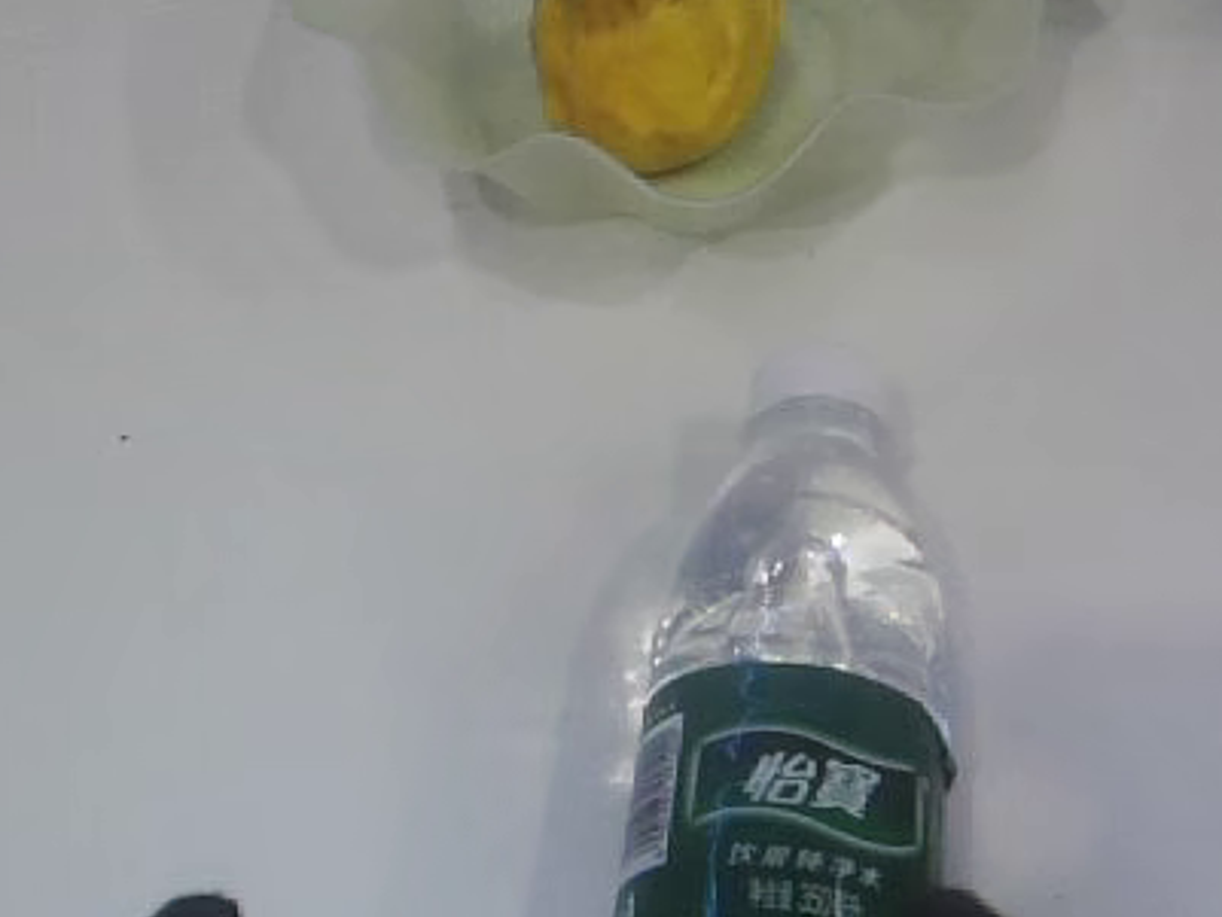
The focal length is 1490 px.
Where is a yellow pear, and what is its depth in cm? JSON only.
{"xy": [659, 35], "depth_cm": 38.8}
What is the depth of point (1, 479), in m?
0.404
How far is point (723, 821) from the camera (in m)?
0.264
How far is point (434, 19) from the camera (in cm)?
45.2
